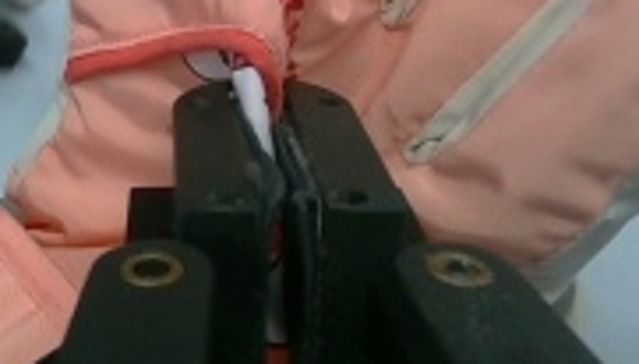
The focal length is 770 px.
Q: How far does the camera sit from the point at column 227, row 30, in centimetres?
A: About 9.4 centimetres
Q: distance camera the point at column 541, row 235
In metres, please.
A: About 0.095 metres
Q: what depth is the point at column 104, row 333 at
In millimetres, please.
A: About 60 millimetres
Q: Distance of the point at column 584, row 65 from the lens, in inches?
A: About 3.6 inches
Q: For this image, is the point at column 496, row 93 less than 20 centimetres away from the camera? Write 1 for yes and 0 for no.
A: 1
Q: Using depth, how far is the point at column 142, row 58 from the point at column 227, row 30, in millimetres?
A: About 12 millimetres
